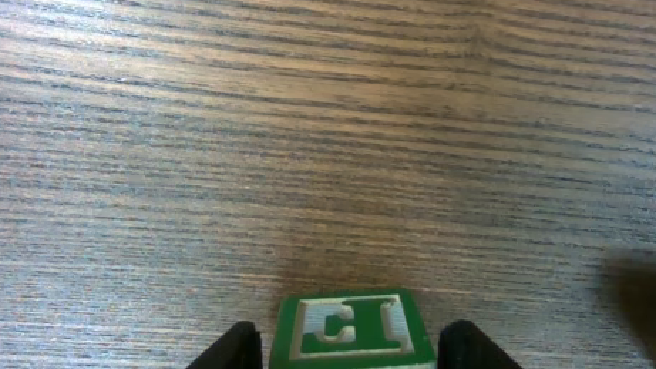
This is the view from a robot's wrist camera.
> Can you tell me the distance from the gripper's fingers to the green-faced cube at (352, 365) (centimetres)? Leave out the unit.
1.7
